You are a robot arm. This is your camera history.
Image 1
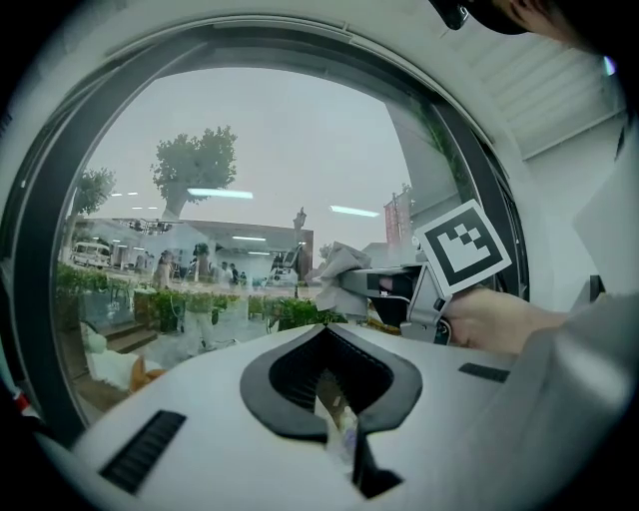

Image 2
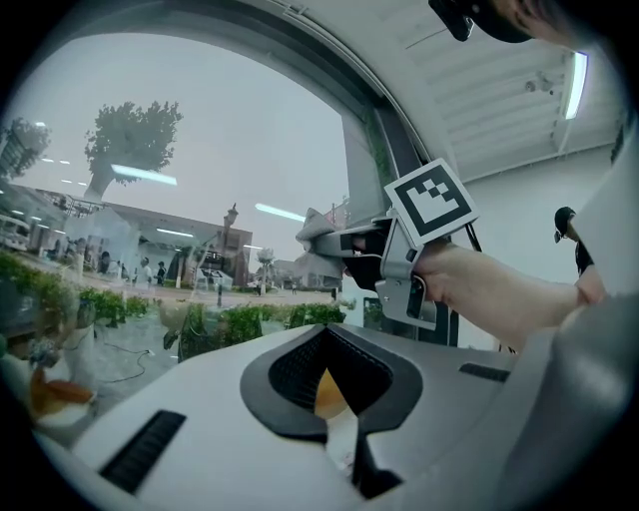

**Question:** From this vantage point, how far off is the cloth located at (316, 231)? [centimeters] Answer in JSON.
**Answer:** {"answer_cm": 20}

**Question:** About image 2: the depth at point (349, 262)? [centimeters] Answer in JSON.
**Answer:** {"answer_cm": 19}

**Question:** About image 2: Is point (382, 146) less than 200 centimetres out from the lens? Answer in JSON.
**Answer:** {"answer": true}

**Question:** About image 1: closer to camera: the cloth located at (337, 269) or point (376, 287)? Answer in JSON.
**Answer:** {"answer": "point (376, 287)"}

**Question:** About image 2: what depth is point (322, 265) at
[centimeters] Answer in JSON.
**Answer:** {"answer_cm": 20}

